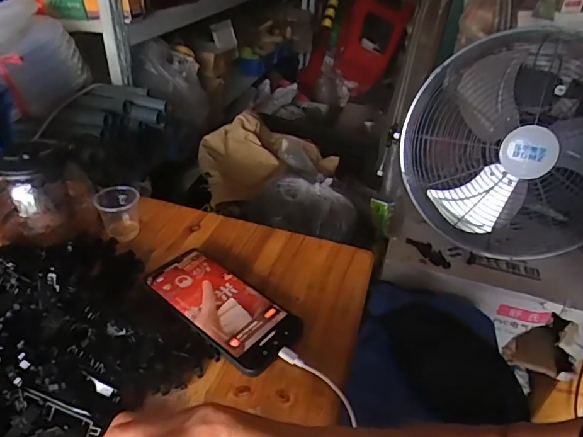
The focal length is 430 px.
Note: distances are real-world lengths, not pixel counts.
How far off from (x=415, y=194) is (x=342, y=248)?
0.45 meters

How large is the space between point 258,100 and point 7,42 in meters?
1.32

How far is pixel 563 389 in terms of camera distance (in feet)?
3.35

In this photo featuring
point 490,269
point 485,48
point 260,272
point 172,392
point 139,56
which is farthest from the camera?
point 139,56

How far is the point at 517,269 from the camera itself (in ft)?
2.90

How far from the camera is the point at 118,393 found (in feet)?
1.14

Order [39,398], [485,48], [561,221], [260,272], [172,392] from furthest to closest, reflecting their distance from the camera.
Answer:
[561,221] > [485,48] > [260,272] > [172,392] > [39,398]

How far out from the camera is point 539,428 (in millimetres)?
322

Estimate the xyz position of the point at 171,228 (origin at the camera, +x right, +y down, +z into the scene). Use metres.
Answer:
(-0.153, 0.013, 0.551)

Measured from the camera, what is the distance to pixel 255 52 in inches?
84.66

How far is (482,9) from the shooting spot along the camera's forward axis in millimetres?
739

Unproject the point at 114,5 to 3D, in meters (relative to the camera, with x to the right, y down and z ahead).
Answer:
(-0.433, -0.520, 1.055)

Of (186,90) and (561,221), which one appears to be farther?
(186,90)

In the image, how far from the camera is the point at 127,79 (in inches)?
45.31

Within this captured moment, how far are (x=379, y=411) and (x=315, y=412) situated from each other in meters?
0.37

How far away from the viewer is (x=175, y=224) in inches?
22.05

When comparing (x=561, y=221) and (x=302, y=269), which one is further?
(x=561, y=221)

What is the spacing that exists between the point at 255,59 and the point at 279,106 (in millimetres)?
276

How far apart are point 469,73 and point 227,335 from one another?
0.61m

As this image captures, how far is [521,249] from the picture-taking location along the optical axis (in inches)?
38.43

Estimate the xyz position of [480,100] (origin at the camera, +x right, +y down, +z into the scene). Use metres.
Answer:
(0.340, -0.212, 0.775)

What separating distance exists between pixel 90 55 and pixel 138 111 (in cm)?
28.4

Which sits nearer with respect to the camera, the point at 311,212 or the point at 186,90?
the point at 311,212
